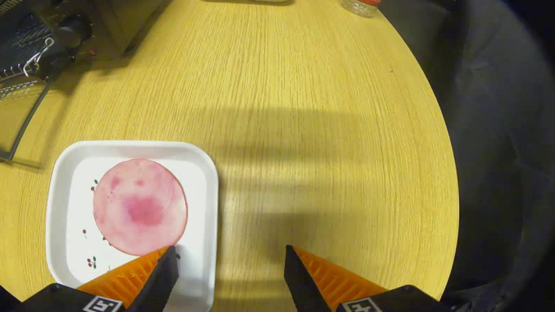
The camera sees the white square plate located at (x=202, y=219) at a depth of 15.0 centimeters.
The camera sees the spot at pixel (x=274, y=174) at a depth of 17.5 centimeters.
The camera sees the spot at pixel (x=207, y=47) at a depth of 22.9 centimeters.
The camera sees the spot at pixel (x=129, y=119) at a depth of 17.9 centimeters.
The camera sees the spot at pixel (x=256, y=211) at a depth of 16.0 centimeters.
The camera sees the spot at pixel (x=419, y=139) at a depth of 20.9 centimeters.
